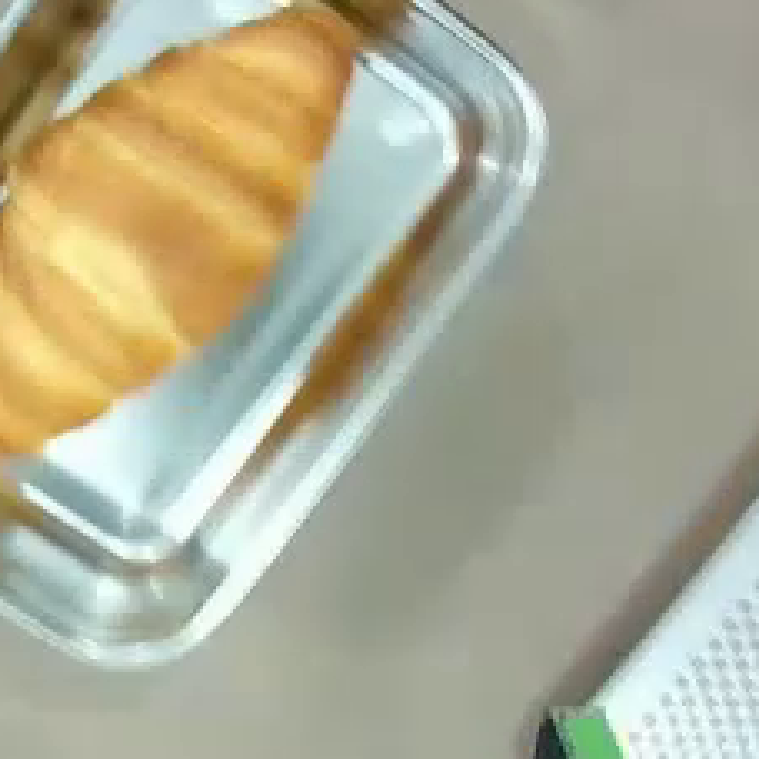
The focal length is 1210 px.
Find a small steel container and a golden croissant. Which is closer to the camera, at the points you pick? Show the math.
Small steel container: pixel (124, 537), depth ≈ 35.0 cm
Golden croissant: pixel (148, 214), depth ≈ 29.1 cm
Depths: 29.1 < 35.0
Closer: golden croissant
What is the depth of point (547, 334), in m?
0.343
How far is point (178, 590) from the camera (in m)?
0.322
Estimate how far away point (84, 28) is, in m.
0.317
